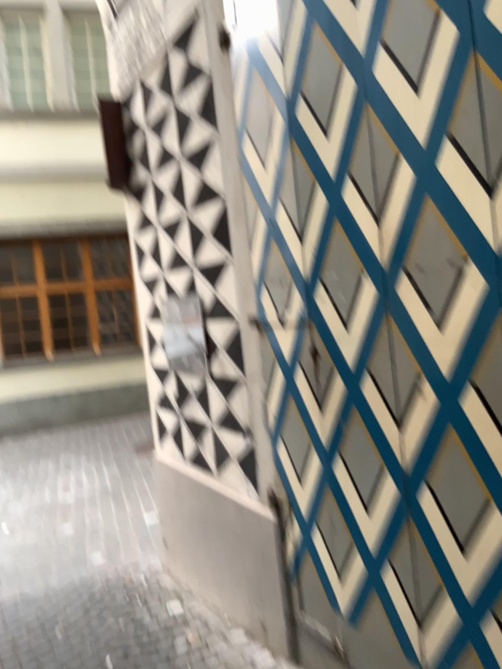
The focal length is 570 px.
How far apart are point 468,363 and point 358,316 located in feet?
1.38

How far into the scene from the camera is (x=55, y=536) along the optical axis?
4328 mm

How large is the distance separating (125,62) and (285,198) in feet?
6.18

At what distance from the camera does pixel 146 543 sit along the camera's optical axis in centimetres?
398

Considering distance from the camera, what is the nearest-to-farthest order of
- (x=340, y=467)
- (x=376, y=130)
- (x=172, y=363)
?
(x=376, y=130)
(x=340, y=467)
(x=172, y=363)

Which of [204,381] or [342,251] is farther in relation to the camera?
[204,381]

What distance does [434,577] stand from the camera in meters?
1.60

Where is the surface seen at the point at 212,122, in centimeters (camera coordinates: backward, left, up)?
(-244, 17, 91)

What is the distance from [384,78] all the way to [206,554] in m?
2.45

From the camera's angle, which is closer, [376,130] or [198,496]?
[376,130]

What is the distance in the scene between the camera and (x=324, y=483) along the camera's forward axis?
2016 mm

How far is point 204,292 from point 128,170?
1209 millimetres

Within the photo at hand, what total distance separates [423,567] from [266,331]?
40.0 inches

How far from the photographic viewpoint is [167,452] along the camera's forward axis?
10.8 feet

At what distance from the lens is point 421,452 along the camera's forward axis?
1590 mm

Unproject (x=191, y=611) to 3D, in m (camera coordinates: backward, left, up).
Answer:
(-3.02, 0.33, -1.49)

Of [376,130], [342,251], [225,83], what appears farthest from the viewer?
[225,83]

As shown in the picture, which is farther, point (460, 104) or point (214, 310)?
point (214, 310)

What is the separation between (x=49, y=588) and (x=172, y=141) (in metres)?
2.79

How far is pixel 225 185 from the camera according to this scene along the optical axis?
2395 millimetres

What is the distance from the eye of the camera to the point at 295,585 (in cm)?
226

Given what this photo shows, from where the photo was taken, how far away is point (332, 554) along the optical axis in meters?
2.02

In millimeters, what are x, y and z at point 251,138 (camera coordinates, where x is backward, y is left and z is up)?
(-2160, 4, 742)
